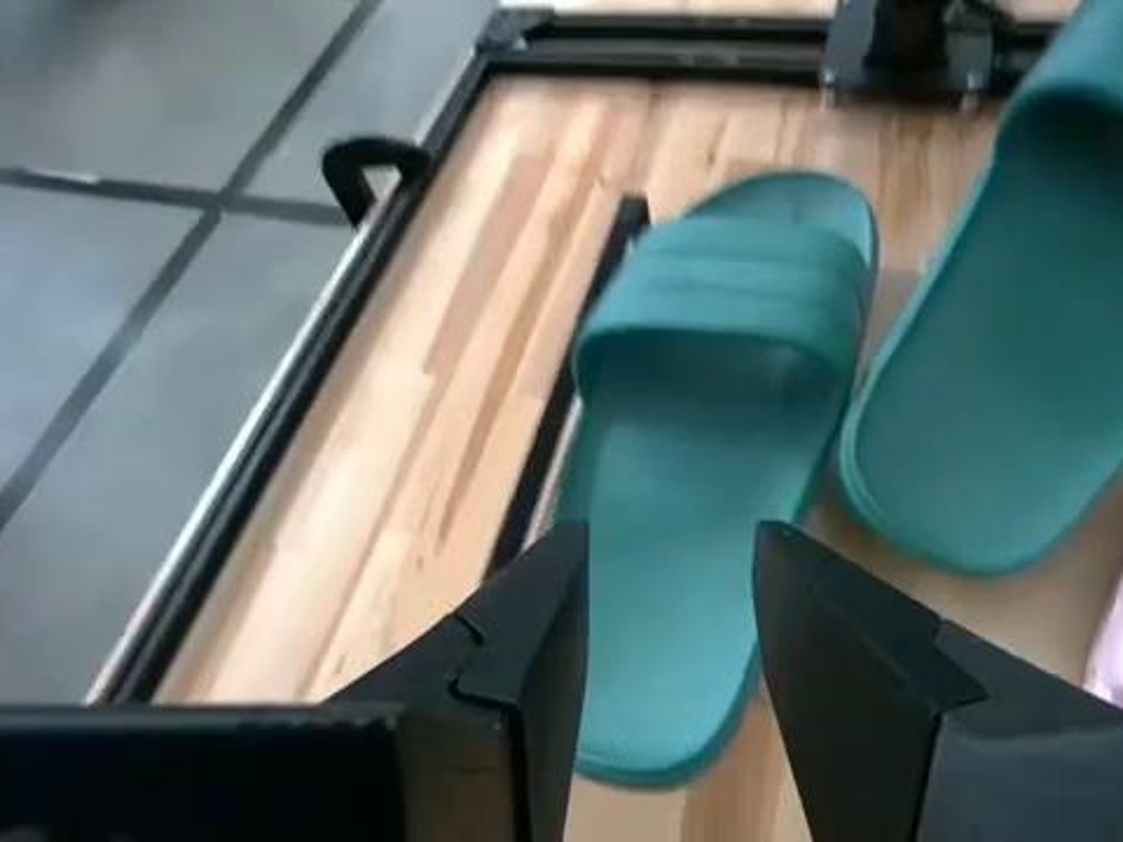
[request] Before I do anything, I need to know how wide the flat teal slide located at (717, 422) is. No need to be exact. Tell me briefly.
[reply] To grasp the flat teal slide located at (717, 422), the gripper must open about 0.09 m.
